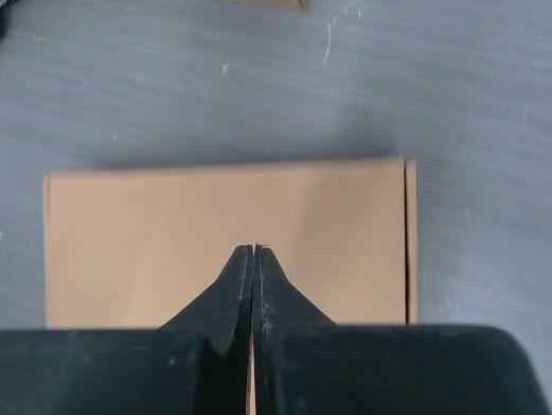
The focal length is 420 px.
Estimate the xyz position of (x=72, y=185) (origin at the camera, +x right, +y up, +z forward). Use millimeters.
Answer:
(-152, 17, 303)

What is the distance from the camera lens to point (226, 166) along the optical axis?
33.4 cm

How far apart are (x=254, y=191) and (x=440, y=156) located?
0.136 m

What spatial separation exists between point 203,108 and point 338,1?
0.433ft

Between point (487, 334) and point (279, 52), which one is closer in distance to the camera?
point (487, 334)

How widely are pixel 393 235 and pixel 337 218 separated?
0.040 meters

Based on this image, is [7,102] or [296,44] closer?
[296,44]

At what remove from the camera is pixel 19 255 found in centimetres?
37.7

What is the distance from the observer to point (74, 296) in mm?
306

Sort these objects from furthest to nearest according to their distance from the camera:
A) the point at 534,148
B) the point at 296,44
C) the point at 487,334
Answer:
the point at 296,44 → the point at 534,148 → the point at 487,334

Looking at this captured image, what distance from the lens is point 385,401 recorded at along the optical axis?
0.031 metres

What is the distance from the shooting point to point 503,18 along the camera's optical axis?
292 mm

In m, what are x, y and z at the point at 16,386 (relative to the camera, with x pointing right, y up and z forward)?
(-0.020, -0.014, 0.031)

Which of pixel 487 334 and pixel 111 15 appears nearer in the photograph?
pixel 487 334

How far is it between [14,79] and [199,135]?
0.637ft

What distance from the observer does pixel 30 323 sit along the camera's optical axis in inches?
14.84

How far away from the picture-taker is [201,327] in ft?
0.256

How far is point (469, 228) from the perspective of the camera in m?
0.301

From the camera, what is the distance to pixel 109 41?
0.352 m

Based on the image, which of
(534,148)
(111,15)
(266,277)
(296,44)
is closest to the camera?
(266,277)

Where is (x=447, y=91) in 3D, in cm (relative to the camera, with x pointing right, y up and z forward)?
(12.3, 8.3, 30.1)

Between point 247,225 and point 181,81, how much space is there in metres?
0.136

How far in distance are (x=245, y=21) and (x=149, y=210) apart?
0.547ft
